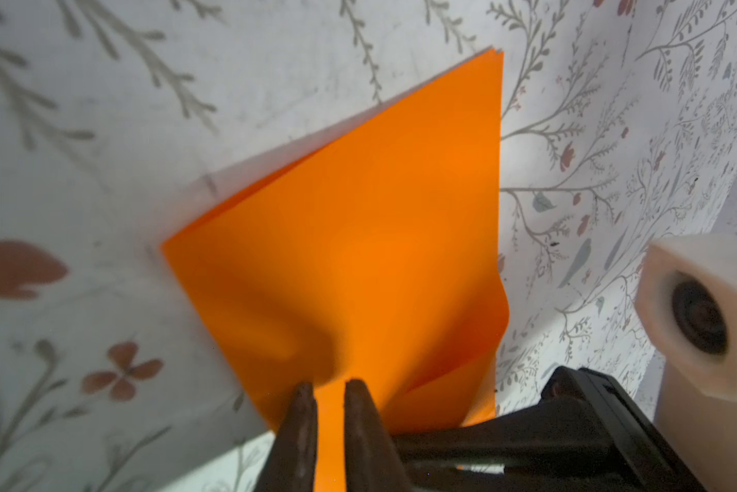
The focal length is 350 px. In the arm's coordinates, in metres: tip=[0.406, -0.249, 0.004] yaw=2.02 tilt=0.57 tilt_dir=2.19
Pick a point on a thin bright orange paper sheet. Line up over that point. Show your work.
Thin bright orange paper sheet: pixel (337, 273)
Spot straight below the gripper: (323, 390)
Error right in the image ~ 0.004 m
Error up in the image ~ 0.035 m
Image right, in the arm's axes = (cos(yaw), sin(yaw)) = (cos(2.02), sin(2.02)) = (-0.434, 0.901)
Image up, in the arm's axes = (-sin(yaw), cos(yaw)) = (-0.901, -0.434)
Move = error right * image right + error up * image up = 0.004 * (-0.434, 0.901) + 0.035 * (-0.901, -0.434) = (-0.033, -0.012) m
New position = tip + move = (0.406, -0.249) + (-0.033, -0.012) = (0.373, -0.261) m
Length of the move = sqrt((-0.033)**2 + (-0.012)**2) = 0.035 m
Lined up before the move (within 0.02 m)? 0.035 >= 0.02, so no
